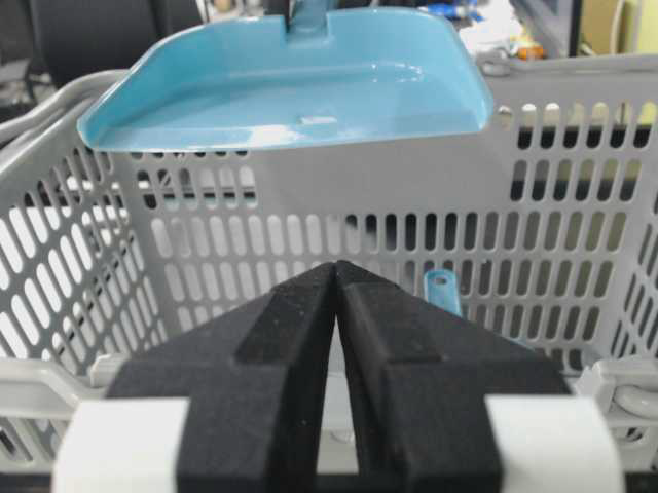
Pixel 593,326: how much farther than pixel 252,68? (in mm) Roughly is fine. Leave out the unit.
Answer: 101
what is distance between pixel 314,53 and pixel 402,274
(in mm) Roughly is fine. Leave out the unit.
Answer: 162
Tell me how far into the scene pixel 624,209 sits, measured from the camera. (in mm) Roughly is fine. Leave out the unit.
Answer: 397
How far is pixel 649,337 from pixel 82,350? (in mm) Roughly is fine. Leave out the unit.
Answer: 323
camera to pixel 402,274 distance pls
(in mm) Roughly is fine. Leave out the unit.
Answer: 441
What's the depth of pixel 649,337 in this frame? (in mm) Roughly is fine. Leave out the unit.
Answer: 386
Distance from pixel 624,209 to pixel 252,68? (in mm) Roughly is fine. Leave out the unit.
Answer: 232
Range to pixel 314,53? (in mm) Roughly is fine. Leave out the unit.
Answer: 345
